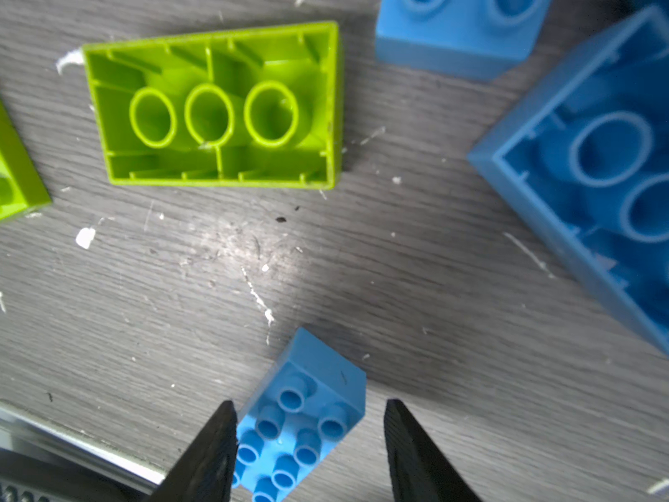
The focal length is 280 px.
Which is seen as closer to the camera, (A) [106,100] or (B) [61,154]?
(A) [106,100]

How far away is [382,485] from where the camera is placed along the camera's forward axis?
127mm

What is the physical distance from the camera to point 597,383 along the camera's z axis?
100 mm

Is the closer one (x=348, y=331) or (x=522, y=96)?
(x=522, y=96)

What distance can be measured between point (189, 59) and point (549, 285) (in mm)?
119

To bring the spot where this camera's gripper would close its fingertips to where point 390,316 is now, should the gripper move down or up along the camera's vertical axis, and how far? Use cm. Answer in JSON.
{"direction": "up", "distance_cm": 2.9}

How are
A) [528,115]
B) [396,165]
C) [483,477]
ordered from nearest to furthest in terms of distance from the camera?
[528,115] → [396,165] → [483,477]

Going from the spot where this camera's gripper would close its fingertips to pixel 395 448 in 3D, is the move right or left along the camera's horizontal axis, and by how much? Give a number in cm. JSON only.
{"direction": "right", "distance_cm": 2.6}

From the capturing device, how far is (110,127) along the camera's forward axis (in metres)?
0.072

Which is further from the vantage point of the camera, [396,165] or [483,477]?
[483,477]

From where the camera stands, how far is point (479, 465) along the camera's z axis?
116mm

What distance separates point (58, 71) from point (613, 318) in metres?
0.195

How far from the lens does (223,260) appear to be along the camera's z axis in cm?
10.4

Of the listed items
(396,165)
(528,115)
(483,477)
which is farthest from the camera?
(483,477)

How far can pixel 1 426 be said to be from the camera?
156 mm

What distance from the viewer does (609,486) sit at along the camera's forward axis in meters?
0.111

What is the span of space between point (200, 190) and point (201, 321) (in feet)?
0.167

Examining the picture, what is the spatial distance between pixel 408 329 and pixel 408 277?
1.9 cm

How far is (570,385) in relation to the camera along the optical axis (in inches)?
3.99

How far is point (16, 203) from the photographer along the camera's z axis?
3.83 inches

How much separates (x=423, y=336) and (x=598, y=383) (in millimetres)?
57

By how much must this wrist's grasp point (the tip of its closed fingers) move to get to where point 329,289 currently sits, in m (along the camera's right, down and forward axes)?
(0.006, -0.038, 0.008)

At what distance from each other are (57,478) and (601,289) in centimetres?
24.8

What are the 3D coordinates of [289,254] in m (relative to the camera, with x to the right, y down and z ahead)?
(-0.016, 0.001, 0.100)

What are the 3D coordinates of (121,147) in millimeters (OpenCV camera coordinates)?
(-60, -27, 75)

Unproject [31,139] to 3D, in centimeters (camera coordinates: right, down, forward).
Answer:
(-11.6, -4.0, 9.9)

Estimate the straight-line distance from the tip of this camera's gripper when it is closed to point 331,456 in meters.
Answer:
0.048
